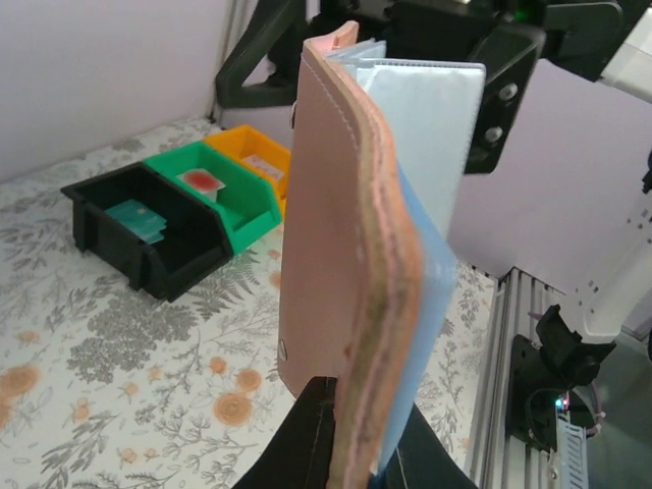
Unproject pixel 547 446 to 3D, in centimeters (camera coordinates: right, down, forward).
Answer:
(29.2, 26.6, 56.2)

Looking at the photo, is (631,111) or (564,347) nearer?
(564,347)

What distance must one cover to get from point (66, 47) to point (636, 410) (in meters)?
1.002

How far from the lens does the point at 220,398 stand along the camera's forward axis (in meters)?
0.482

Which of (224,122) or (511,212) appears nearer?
(511,212)

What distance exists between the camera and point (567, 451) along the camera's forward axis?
571mm

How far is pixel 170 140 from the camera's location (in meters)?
0.833

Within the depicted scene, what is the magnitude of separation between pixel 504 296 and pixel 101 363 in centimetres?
66.8

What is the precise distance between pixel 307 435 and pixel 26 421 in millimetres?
451

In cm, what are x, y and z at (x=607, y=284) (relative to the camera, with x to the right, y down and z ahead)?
(32.3, 4.6, 48.6)

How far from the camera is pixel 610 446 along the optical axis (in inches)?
23.79

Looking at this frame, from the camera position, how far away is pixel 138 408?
17.57 inches

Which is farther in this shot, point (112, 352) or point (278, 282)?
point (278, 282)

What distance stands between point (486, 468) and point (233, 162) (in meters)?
0.550

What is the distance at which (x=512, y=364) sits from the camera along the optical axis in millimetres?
666

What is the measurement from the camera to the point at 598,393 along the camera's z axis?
2.210 ft

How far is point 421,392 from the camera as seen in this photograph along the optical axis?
22.67 inches
